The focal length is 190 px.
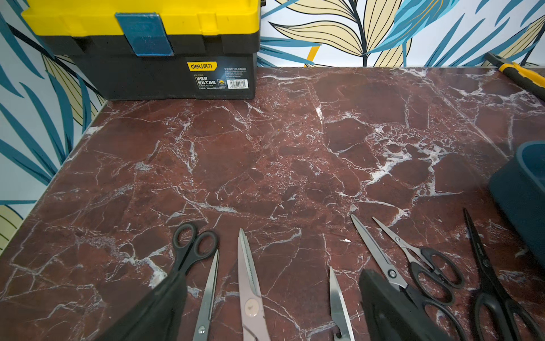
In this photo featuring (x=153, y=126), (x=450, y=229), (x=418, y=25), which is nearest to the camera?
(x=450, y=229)

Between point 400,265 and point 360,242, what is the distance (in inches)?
2.09

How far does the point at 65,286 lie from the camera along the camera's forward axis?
0.236m

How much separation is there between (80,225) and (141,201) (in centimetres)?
8.3

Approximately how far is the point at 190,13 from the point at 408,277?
0.455 meters

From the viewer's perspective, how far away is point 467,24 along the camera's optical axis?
45.1cm

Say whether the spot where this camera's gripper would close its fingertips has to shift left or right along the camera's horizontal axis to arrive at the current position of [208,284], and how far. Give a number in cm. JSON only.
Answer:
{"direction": "left", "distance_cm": 7.9}

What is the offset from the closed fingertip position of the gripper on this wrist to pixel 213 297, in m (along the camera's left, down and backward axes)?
(0.071, 0.093, -0.134)

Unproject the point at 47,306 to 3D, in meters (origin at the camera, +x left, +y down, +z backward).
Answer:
(0.266, 0.151, -0.225)

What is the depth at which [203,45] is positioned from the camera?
1.034 feet

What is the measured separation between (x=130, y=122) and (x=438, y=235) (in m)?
0.562

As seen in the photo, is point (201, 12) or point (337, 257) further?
point (201, 12)

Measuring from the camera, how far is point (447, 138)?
363 millimetres

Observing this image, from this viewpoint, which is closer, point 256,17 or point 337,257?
point 337,257

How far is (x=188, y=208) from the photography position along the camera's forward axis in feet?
0.951

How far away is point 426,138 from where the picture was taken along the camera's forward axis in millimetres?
363

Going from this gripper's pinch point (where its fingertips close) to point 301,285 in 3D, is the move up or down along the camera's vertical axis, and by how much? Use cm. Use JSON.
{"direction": "down", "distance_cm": 8.5}

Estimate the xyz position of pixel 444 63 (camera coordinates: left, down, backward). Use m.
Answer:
(-0.472, -0.271, -0.521)

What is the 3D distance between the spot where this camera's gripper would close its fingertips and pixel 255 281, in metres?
0.163

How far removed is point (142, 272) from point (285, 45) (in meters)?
0.519

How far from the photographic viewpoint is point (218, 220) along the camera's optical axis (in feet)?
0.917

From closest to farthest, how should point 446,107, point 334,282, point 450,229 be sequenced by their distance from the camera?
point 334,282 → point 450,229 → point 446,107

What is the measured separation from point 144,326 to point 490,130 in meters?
0.580

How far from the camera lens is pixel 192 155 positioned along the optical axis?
341 millimetres

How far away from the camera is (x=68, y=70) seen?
40.5 cm

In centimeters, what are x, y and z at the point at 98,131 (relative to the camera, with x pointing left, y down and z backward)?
(34.1, -6.9, -37.2)
